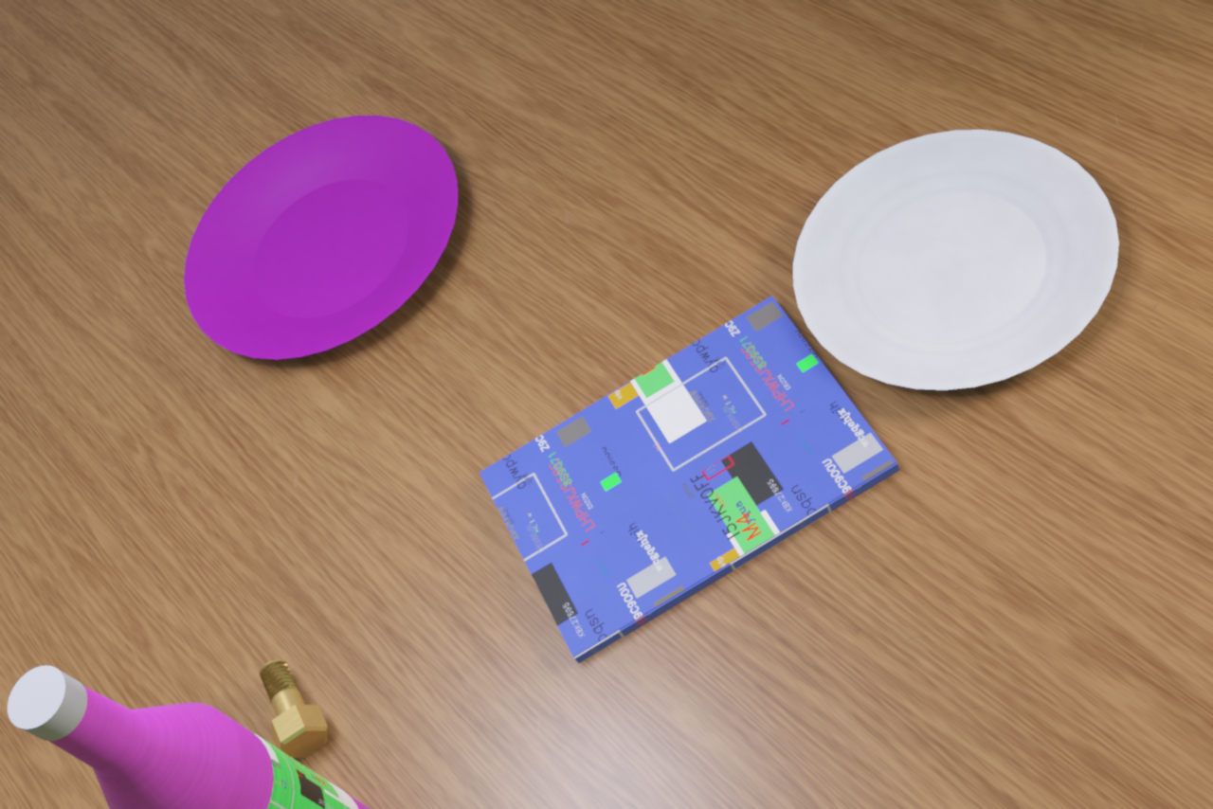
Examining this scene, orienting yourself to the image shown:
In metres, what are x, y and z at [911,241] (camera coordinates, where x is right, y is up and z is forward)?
(0.210, 0.113, 1.010)

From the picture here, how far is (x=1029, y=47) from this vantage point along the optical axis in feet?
3.51

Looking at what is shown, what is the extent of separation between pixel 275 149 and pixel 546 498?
1.452 feet

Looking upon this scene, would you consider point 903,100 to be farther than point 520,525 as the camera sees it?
Yes

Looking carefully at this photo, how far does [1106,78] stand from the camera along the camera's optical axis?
3.394 ft

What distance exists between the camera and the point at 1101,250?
3.105ft

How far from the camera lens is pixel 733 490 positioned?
946 millimetres

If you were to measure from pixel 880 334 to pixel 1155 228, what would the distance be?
19.1cm

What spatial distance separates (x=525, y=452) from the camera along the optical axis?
101.1 cm

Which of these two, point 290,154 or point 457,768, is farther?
point 290,154

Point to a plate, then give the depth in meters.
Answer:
(955, 260), 0.990 meters

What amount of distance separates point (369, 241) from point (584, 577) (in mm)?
375

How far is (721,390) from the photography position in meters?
0.99

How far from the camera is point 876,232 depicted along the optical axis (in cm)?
102.2

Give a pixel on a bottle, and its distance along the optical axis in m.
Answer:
(166, 751), 0.719 m

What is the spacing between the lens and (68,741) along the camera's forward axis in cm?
67.6

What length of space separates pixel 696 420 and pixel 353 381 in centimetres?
28.2

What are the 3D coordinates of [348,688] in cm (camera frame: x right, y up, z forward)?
(-17.1, -18.8, 97.0)

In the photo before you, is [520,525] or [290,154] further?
[290,154]
